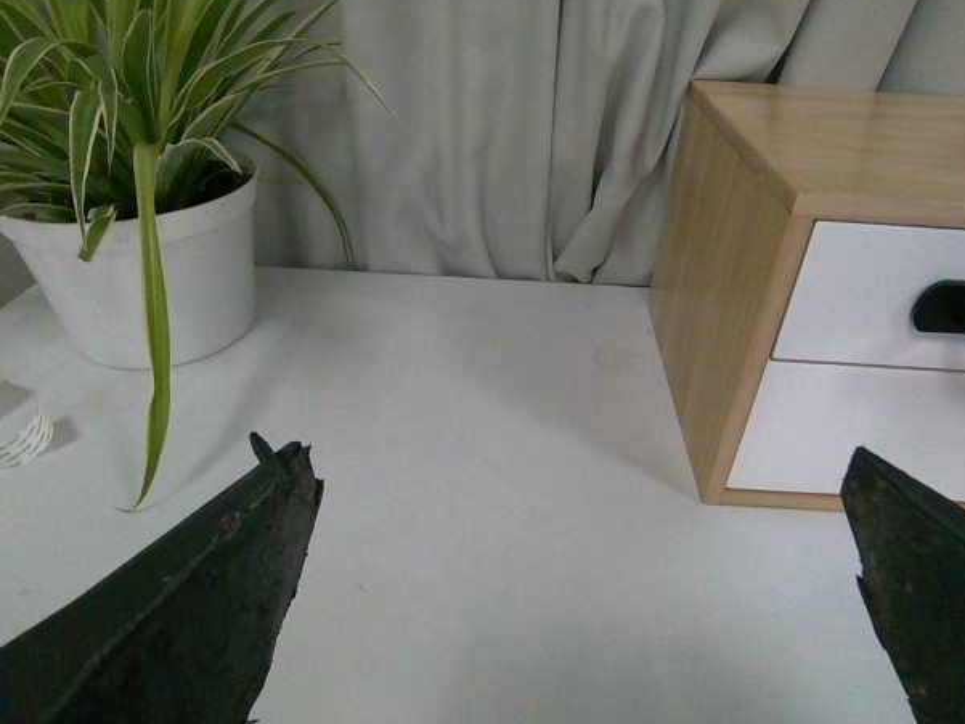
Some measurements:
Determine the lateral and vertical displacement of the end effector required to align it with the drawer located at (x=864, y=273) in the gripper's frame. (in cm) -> Right 16 centimetres, then down 6 centimetres
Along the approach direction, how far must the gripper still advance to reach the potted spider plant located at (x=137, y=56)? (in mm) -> 318 millimetres
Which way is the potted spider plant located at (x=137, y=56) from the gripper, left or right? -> Left
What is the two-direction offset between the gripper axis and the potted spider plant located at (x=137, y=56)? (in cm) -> Left 22 centimetres, then up 3 centimetres
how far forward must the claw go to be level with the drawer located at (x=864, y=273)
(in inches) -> 8 inches
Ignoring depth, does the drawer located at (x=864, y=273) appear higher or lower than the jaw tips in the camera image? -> Higher
